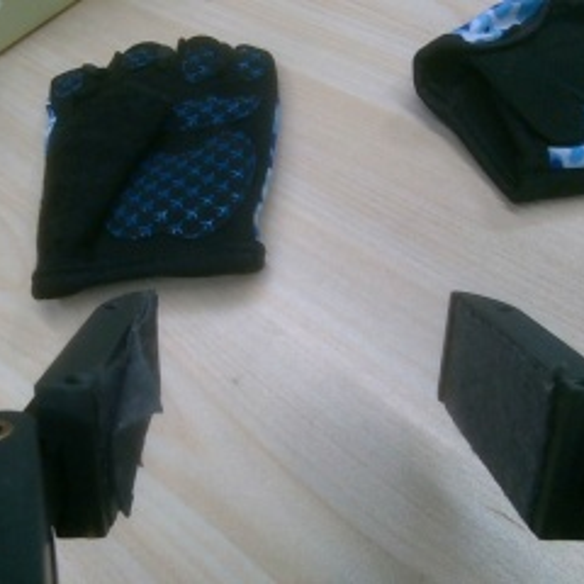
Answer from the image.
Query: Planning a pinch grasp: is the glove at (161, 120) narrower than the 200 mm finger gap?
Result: Yes.
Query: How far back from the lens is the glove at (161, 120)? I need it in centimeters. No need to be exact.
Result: 19 cm.
